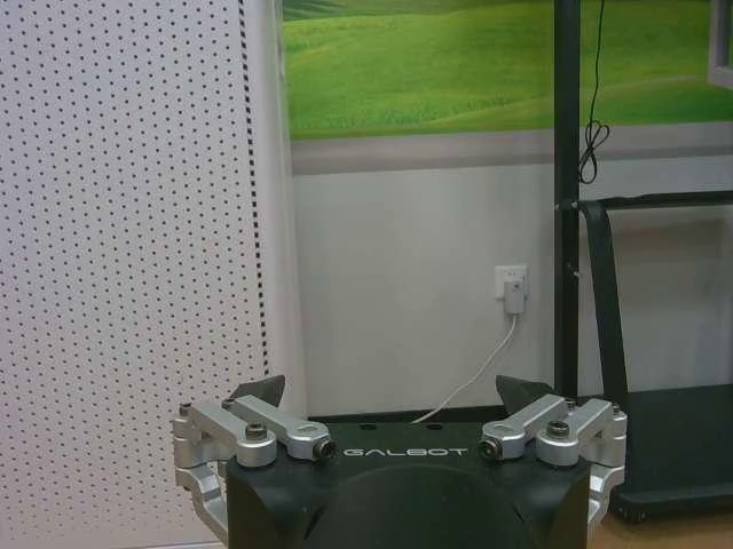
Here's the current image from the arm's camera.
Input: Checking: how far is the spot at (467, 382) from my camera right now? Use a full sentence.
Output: The distance between the camera and the spot at (467, 382) comes out to 119.5 centimetres.
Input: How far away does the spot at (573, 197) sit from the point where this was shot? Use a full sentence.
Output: Measured from the camera, the spot at (573, 197) is 99.8 centimetres away.
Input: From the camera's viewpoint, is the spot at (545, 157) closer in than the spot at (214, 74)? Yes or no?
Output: no
